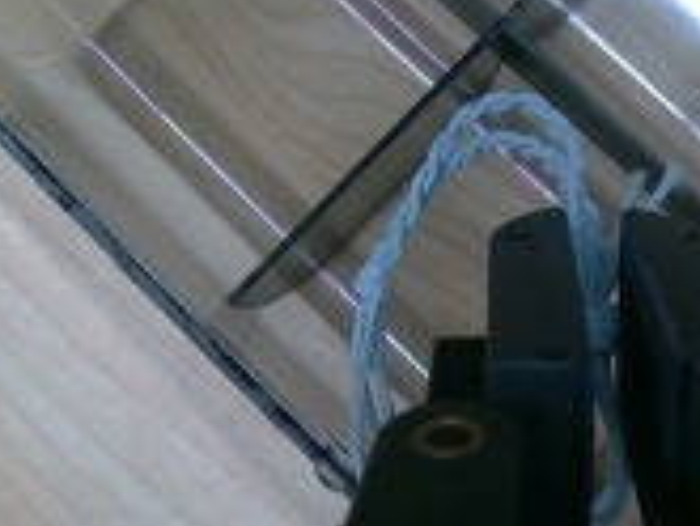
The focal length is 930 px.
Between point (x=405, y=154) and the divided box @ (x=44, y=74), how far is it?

I'd say 2.8 inches.

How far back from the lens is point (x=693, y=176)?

About 6.1 inches.

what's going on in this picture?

a black gripper is up close with a loop of twisted light blue cord, over a clear plastic container with a divider in it.

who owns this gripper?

can't tell from the photo

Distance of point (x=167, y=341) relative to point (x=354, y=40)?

Straight line: 2.5 inches.

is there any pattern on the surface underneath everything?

yeah, it has curvy wood grain lines.

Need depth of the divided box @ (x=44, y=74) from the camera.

Looks like 7.1 inches.

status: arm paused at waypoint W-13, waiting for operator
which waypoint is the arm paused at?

it's paused at waypoint W-13.

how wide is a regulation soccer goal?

about 7.32 m (8 yards)

